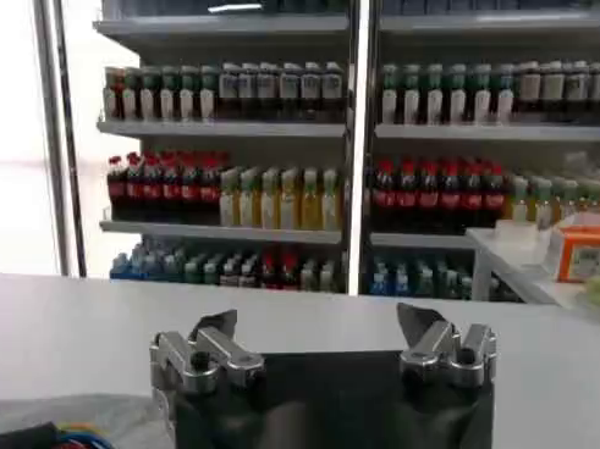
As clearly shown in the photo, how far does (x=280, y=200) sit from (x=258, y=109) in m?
0.333

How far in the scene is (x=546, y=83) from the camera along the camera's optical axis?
1.215 m

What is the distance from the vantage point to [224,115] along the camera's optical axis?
1.443 metres

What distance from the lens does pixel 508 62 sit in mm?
1312

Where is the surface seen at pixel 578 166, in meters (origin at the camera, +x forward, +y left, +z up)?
(1.301, -0.917, 0.191)

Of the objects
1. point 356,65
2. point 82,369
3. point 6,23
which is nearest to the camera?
point 82,369

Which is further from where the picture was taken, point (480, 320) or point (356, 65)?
point (356, 65)

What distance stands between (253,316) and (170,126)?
3.464ft

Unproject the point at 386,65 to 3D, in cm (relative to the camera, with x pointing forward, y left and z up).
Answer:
(130.5, -28.0, 51.3)

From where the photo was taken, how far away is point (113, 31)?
56.05 inches

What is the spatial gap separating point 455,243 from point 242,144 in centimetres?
91.8

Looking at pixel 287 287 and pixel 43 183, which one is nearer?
pixel 287 287

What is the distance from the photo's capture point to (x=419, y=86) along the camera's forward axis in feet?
4.291

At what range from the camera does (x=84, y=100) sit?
81.80 inches

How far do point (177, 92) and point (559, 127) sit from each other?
49.07 inches

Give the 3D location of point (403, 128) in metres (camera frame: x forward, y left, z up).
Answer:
(1.263, -0.325, 0.299)

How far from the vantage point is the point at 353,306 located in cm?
55.6

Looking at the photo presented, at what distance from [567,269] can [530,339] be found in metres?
0.286

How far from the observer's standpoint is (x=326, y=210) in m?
1.377

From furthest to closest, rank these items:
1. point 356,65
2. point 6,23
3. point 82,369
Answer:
point 6,23 > point 356,65 > point 82,369

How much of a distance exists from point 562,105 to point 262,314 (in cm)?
122.6

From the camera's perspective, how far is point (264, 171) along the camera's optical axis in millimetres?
1472

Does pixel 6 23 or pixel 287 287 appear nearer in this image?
pixel 287 287
